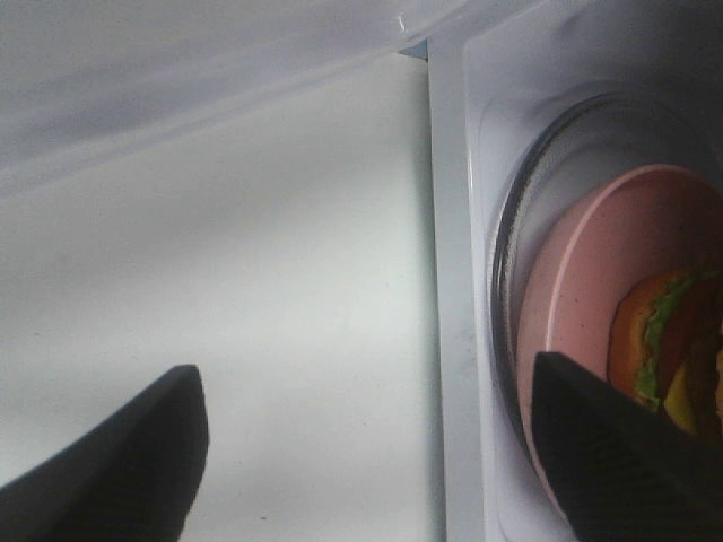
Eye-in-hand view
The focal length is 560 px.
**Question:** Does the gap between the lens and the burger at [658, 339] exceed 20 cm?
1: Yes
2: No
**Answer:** 1

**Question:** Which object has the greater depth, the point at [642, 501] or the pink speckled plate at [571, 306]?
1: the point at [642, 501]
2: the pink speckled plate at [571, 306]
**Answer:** 2

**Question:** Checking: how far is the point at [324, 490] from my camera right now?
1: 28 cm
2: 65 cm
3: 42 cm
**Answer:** 1

